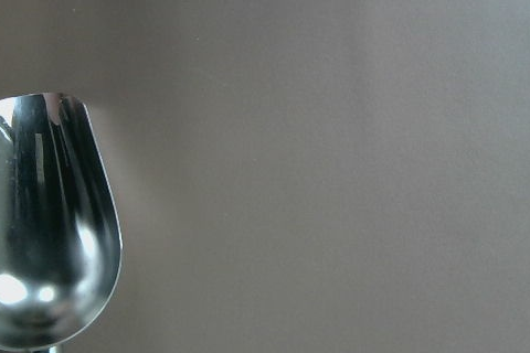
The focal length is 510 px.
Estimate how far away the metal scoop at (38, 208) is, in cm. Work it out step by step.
Real size ≈ 14.9 cm
Endpoints: (20, 349), (53, 92)
Size in pixels = √((53 - 20)² + (349 - 92)²) = 259 px
Depth = focal length × real size / size in pixels = 510 × 14.9 / 259 = 29.3 cm
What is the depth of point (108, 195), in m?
0.293
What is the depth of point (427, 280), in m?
0.341
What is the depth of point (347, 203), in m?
0.338
